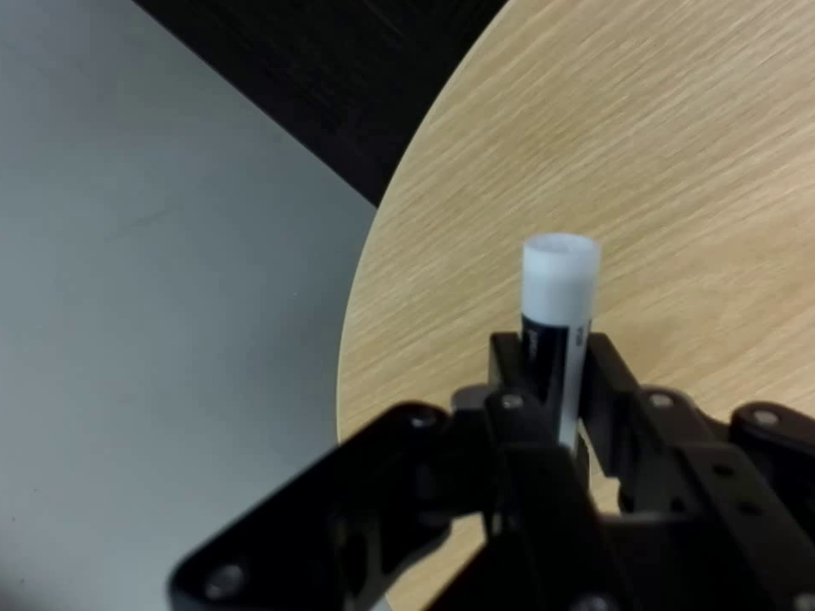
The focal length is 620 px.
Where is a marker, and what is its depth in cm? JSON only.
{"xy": [559, 253], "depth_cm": 15.0}
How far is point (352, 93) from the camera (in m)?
1.03
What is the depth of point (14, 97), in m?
0.64
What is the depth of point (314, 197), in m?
0.91
